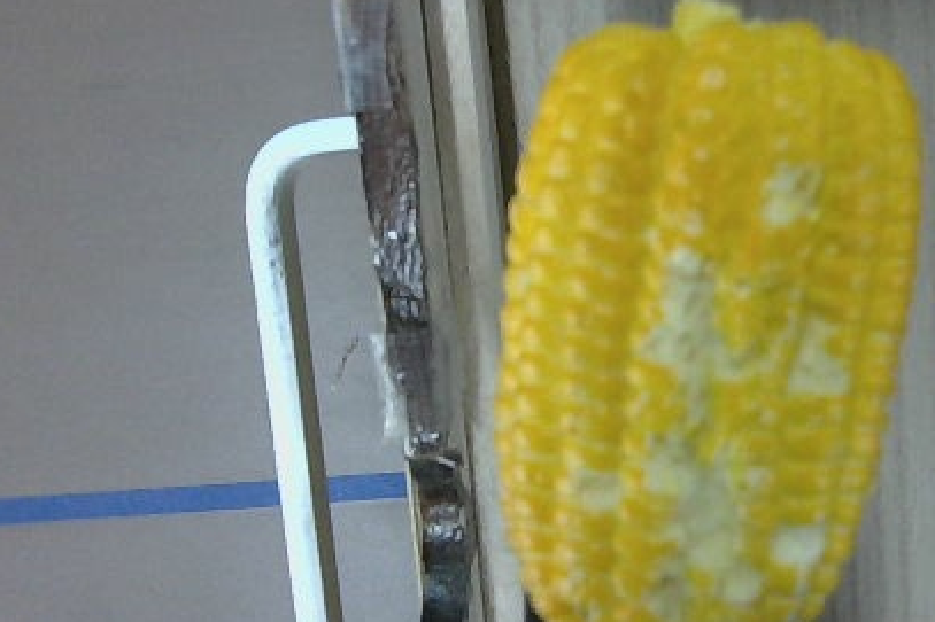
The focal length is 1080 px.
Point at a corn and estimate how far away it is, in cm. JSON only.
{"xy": [717, 200], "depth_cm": 11.6}
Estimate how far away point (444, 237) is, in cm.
21.8
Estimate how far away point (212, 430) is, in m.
0.408
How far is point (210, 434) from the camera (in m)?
0.408
